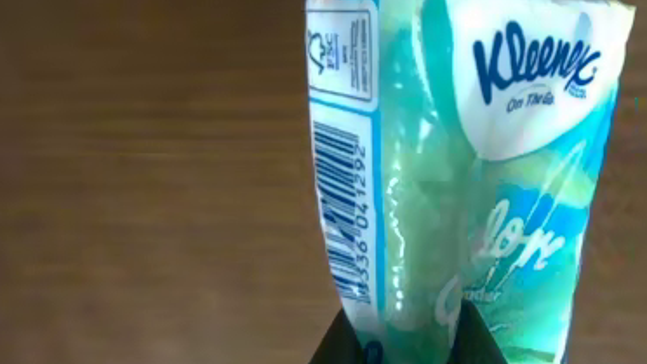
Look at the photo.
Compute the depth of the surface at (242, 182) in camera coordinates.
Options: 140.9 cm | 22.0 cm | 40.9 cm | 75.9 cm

22.0 cm

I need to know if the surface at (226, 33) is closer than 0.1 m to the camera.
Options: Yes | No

No

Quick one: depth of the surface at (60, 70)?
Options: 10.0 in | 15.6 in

10.0 in

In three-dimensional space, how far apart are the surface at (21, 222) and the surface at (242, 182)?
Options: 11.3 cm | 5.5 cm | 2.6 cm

11.3 cm

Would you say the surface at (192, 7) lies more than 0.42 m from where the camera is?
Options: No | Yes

No

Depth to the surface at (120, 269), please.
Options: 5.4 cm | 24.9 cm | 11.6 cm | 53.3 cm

24.9 cm

